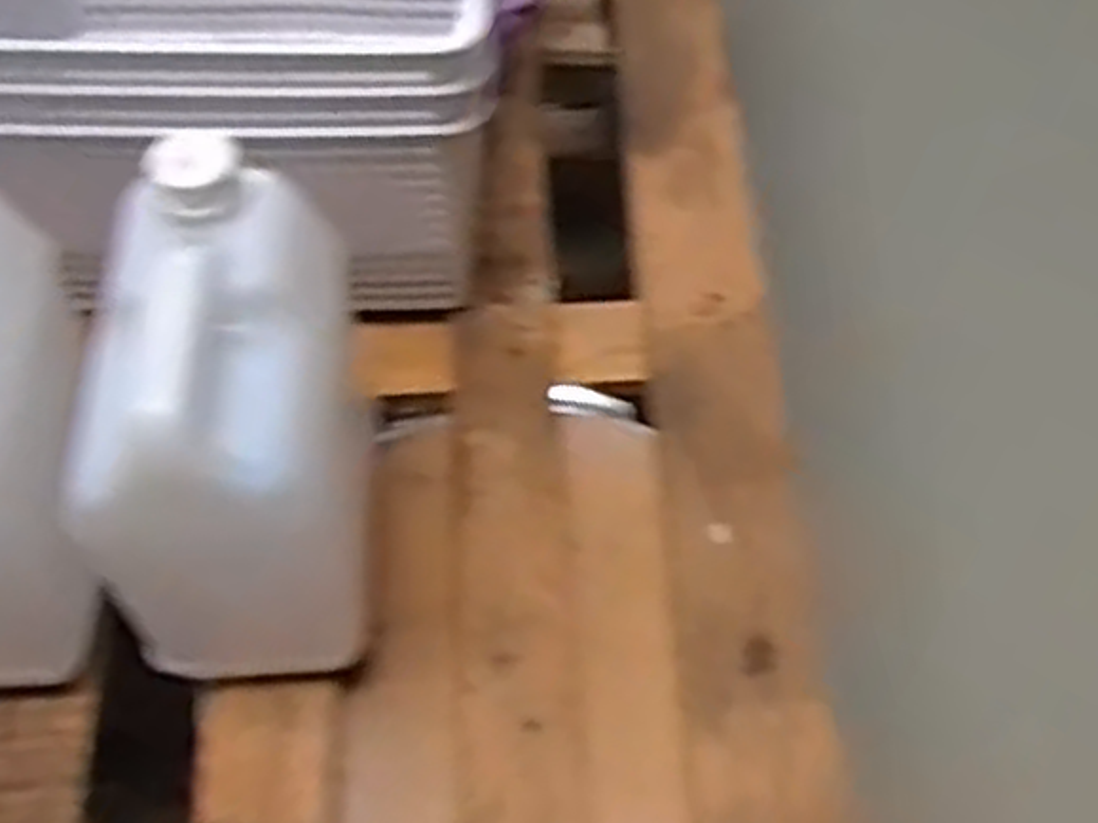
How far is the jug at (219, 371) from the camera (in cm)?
78.3
